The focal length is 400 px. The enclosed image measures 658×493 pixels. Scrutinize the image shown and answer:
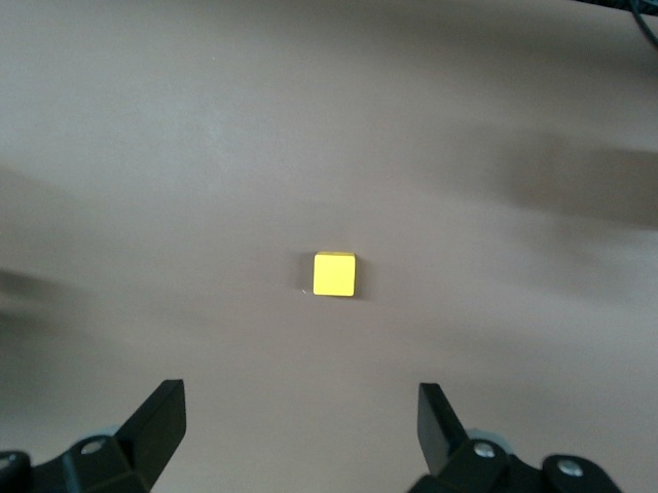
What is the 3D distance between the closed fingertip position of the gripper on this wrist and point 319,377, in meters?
0.40

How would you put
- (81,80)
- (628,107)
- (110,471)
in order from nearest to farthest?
(110,471)
(628,107)
(81,80)

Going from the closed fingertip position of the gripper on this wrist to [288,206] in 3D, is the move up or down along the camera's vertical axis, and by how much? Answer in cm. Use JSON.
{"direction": "up", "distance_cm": 11.5}

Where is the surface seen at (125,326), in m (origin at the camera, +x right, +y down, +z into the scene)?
(-0.292, 0.111, 0.562)

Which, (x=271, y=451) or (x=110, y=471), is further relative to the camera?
(x=271, y=451)

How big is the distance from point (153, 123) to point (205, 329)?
0.954ft

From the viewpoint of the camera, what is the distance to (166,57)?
1.744ft

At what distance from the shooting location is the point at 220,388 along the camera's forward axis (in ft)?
1.83

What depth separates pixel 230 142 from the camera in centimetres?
53.3

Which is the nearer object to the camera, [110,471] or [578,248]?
[110,471]

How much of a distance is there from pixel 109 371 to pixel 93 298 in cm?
10.8

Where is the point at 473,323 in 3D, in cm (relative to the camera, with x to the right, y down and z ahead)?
(18.8, 9.9, 52.5)

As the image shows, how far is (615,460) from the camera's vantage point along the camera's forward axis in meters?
0.52

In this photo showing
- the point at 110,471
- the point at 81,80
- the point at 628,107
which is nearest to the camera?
the point at 110,471

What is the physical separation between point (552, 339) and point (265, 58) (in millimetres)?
529

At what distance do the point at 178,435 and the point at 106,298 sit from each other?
1.626 ft

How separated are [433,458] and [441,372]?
43.4cm

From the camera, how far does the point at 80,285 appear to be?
22.14 inches

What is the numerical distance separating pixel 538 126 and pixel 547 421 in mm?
388

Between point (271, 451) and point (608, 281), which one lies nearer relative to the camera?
point (608, 281)

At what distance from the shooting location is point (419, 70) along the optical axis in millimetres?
509

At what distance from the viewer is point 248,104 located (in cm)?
52.8

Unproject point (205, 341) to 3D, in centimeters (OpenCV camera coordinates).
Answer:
(-17.7, 13.1, 55.4)

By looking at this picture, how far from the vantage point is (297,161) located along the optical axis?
0.53 m

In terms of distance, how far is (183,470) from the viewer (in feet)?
1.87

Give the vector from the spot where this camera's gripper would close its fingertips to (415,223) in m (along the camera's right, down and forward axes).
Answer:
(0.121, -0.092, 0.359)

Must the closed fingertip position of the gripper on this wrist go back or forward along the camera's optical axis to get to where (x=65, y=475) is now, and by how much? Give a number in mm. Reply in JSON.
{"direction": "back", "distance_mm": 66}
